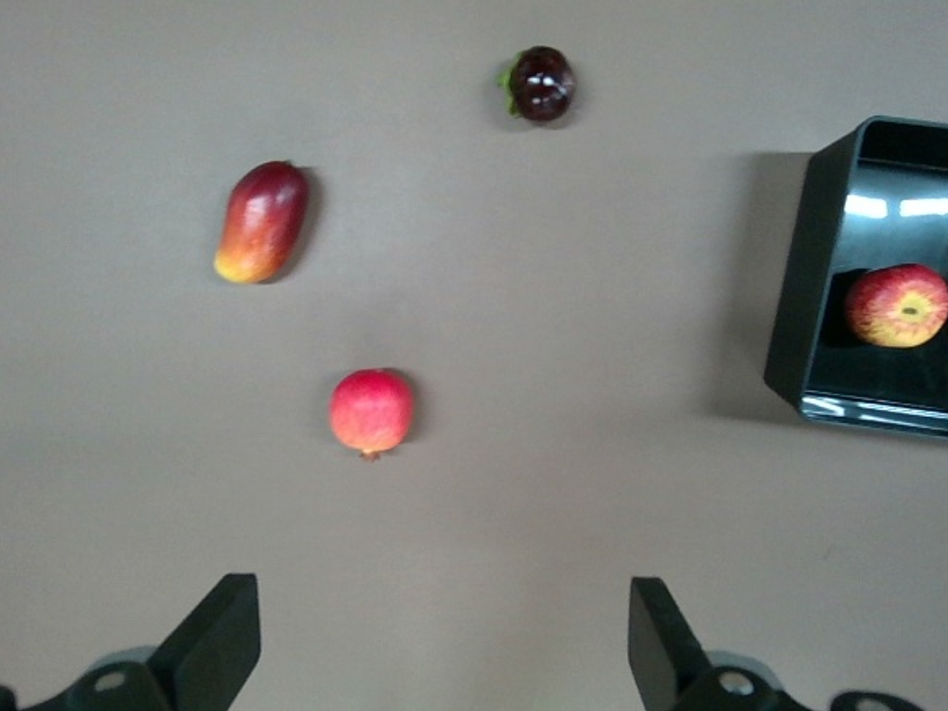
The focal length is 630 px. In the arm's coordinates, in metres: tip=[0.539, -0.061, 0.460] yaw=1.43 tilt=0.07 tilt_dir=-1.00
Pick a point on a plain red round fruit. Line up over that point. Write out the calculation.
Plain red round fruit: at (371, 404)
Where the gripper would land: (499, 370)
Offset right in the image ≈ -0.113 m
Offset up in the image ≈ -0.020 m
Image right, in the arm's axes = (cos(yaw), sin(yaw)) = (cos(1.43), sin(1.43)) = (0.140, 0.990)
Image up, in the arm's axes = (-sin(yaw), cos(yaw)) = (-0.990, 0.140)
Move = offset right · image right + offset up · image up = -0.113 · (0.140, 0.990) + (-0.020) · (-0.990, 0.140) = (0.004, -0.115) m
New position = tip + move = (0.539, -0.061) + (0.004, -0.115) = (0.543, -0.176) m
Length of the move = √(0.004² + (-0.115)²) = 0.115 m
Lined up already (within 0.02 m)? 0.115 ≥ 0.02, so no
